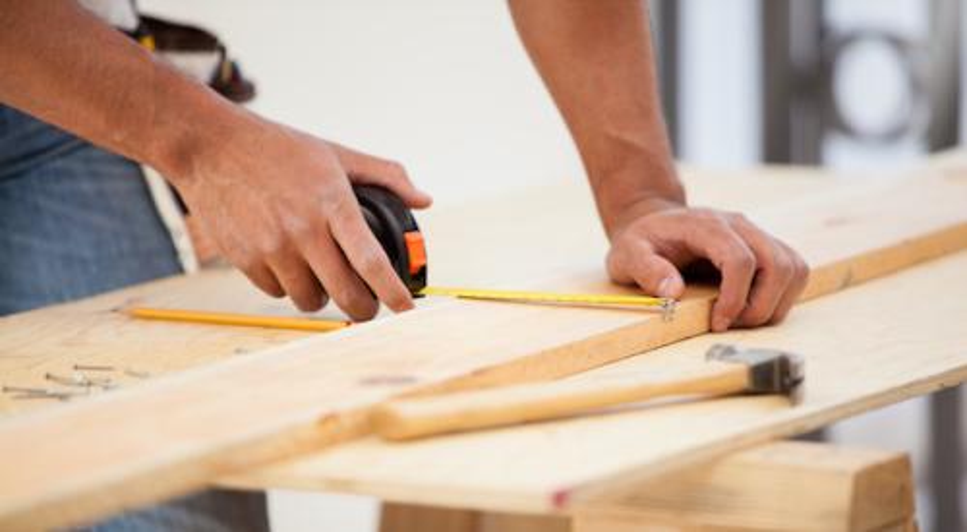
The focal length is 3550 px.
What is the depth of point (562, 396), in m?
1.945
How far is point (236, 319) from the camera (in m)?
2.222
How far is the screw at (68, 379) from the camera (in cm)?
207.6
